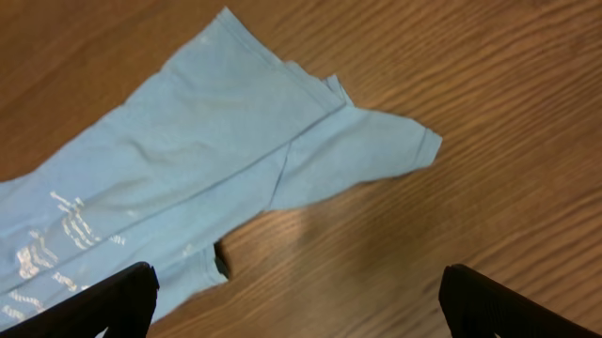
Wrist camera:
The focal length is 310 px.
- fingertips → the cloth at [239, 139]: 21.9 centimetres
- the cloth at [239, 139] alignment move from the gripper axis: 5.9 centimetres to the left, then 2.7 centimetres down
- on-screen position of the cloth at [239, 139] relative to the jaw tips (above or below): above
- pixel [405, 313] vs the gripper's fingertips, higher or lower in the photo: lower
